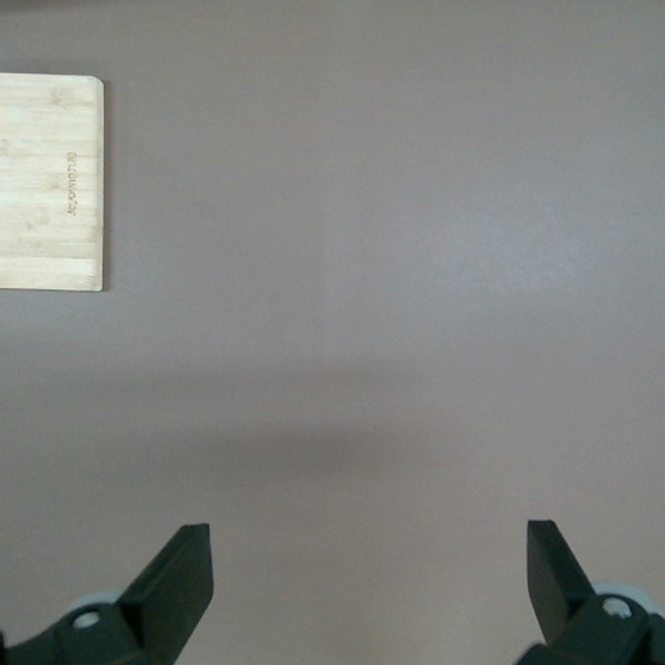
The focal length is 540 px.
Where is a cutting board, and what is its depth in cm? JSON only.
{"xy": [31, 128], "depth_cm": 59.3}
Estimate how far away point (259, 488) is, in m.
0.629
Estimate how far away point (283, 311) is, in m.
0.614
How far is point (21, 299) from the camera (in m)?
0.618
